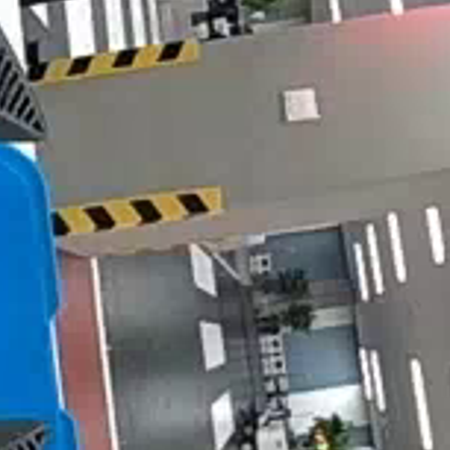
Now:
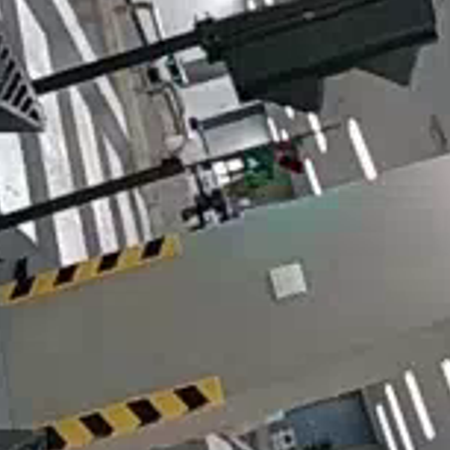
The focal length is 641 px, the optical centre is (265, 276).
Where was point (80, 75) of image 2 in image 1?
out of view
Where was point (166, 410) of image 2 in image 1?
[166, 212]
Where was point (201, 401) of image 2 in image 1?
[201, 209]
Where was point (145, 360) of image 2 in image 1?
[152, 163]
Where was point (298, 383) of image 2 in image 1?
[293, 207]
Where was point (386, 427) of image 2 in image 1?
[361, 265]
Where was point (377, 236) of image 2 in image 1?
[396, 75]
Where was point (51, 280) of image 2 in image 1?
[65, 69]
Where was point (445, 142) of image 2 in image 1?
out of view
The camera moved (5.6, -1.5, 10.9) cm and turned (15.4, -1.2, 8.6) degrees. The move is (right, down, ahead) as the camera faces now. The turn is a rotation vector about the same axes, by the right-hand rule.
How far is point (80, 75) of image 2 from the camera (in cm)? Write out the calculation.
Same point in image 1: out of view, so can't triangulate
Depth by eye ≈ 204.4 cm
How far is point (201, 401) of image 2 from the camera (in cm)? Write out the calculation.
Same point in image 1: (201, 209)
Lens distortion: small
Without the rotation = (201, 209) rotated by (-15.4, 1.2, -8.6) degrees = (218, 391)
Parallax in x = 218 - 201 = 17 px
Pixels from centre = 218 - 265 = -47 px
Depth = (focal length · move right - pixels from centre · move ahead) / parallax = (641 · 5.6 - (-47) · 10.9) / 17 = (3589.6 - (-512.3)) / 17 = 4101.9 / 17 = 241.3 cm
